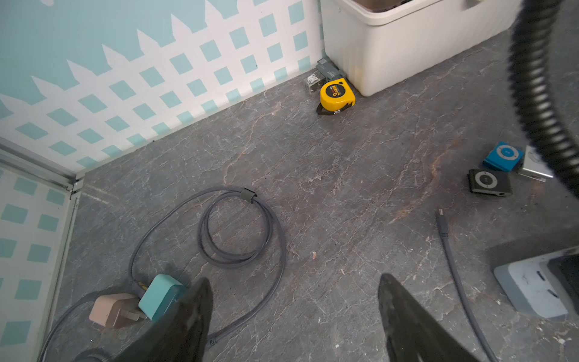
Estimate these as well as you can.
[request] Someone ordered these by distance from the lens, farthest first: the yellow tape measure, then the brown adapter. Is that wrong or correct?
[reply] correct
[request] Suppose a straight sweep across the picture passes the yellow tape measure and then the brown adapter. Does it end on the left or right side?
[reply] left
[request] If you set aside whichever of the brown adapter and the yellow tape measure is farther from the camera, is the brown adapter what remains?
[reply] yes
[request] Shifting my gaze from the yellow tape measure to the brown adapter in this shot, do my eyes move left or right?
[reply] left
